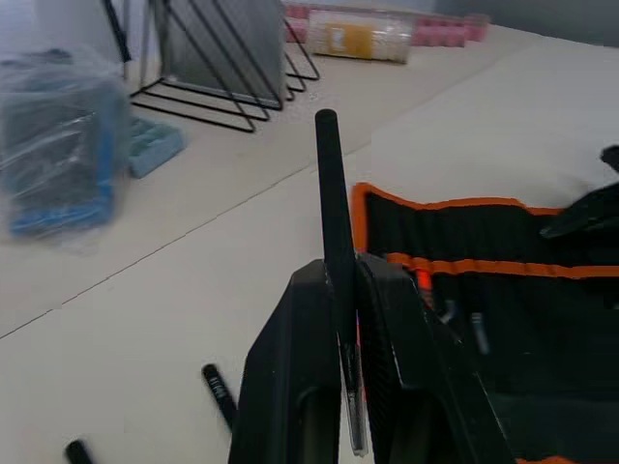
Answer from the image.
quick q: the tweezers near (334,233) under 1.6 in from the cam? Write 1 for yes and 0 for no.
0
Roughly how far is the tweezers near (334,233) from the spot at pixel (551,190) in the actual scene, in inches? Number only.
11.1
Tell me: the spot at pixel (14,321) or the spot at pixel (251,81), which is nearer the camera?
spot at pixel (14,321)
